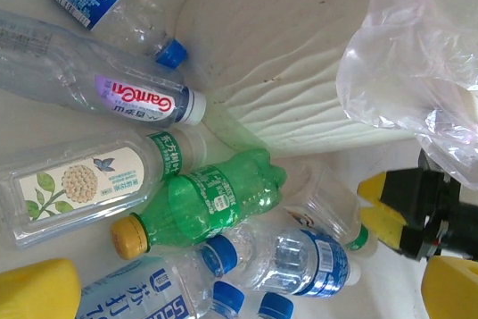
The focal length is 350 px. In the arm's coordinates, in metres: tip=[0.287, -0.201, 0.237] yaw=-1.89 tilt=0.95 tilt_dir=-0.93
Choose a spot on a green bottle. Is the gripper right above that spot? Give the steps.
Green bottle: at (203, 204)
Where the gripper would land: (67, 257)
Offset right in the image ~ 0.081 m
Offset up in the image ~ 0.039 m
Image right, in the arm's axes = (cos(yaw), sin(yaw)) = (cos(-1.89), sin(-1.89)) = (-0.314, -0.949)
Image up, in the arm's axes = (-sin(yaw), cos(yaw)) = (0.949, -0.314)
Move = offset right * image right + offset up * image up = 0.081 * (-0.314, -0.949) + 0.039 * (0.949, -0.314) = (0.012, -0.089) m
Goal = tip + move = (0.287, -0.201) + (0.012, -0.089) = (0.299, -0.290) m
Length of the move = sqrt(0.012**2 + (-0.089)**2) = 0.090 m
Lined up (within 0.02 m)? 0.090 >= 0.02, so no
